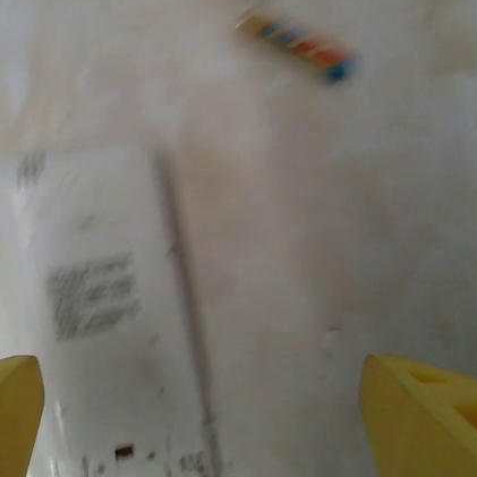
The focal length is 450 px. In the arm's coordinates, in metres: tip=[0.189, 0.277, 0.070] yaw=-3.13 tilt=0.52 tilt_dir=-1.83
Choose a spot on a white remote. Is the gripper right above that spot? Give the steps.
White remote: at (115, 307)
Going straight down, the gripper lands at: (178, 330)
Error right in the image: about -0.020 m
Error up in the image: about 0.008 m
Image right, in the arm's axes = (cos(yaw), sin(yaw)) = (cos(-3.13), sin(-3.13)) = (-1.000, -0.012)
Image up, in the arm's axes = (-sin(yaw), cos(yaw)) = (0.012, -1.000)
Move = error right * image right + error up * image up = -0.020 * (-1.000, -0.012) + 0.008 * (0.012, -1.000) = (0.020, -0.008) m
New position = tip + move = (0.189, 0.277) + (0.020, -0.008) = (0.209, 0.269) m
Distance to move = sqrt(0.020^2 + (-0.008)^2) = 0.022 m
Lined up (within 0.02 m)? 0.022 >= 0.02, so no
